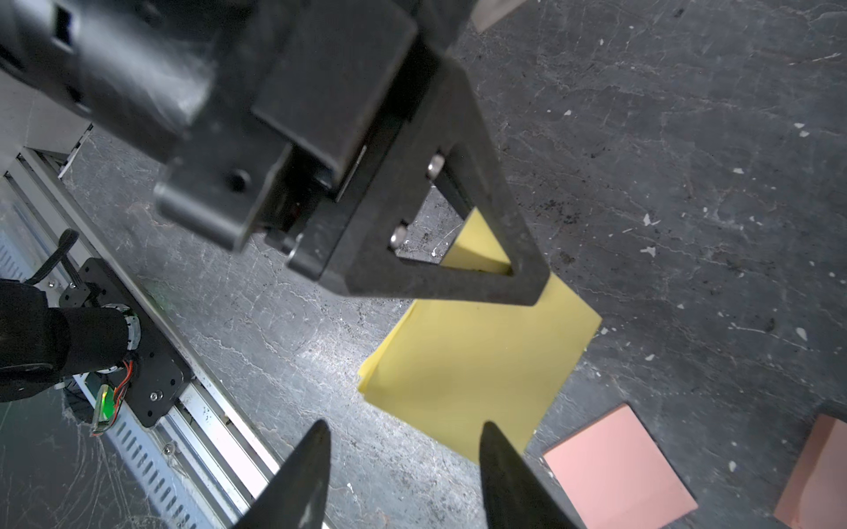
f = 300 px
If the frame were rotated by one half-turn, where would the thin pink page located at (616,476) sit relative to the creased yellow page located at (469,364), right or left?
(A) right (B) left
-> B
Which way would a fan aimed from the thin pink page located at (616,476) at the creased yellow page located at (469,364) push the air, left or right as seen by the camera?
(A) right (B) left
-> B
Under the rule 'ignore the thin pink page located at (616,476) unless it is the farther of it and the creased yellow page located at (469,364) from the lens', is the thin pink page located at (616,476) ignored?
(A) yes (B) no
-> B
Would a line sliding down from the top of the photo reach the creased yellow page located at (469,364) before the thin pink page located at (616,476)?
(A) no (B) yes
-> B
